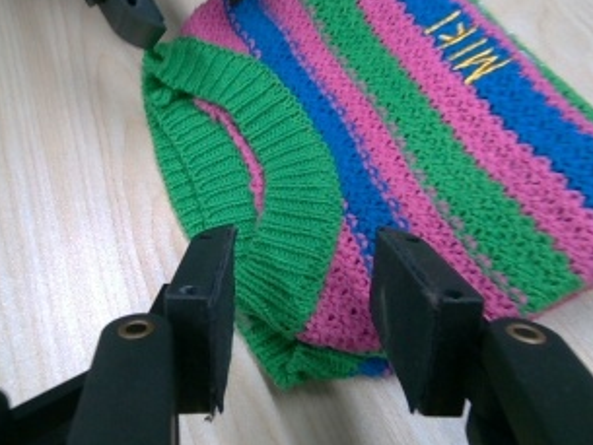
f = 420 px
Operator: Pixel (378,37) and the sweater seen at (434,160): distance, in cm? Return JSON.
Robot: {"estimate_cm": 5.5}
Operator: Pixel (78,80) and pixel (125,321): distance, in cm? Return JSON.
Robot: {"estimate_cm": 14.9}
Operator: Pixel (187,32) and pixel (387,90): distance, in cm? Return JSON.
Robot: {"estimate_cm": 8.9}
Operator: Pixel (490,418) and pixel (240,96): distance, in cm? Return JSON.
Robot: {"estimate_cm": 12.8}
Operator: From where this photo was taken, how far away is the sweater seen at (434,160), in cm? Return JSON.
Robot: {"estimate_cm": 13.7}
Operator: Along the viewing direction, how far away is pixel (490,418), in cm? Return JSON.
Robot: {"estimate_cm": 6.5}
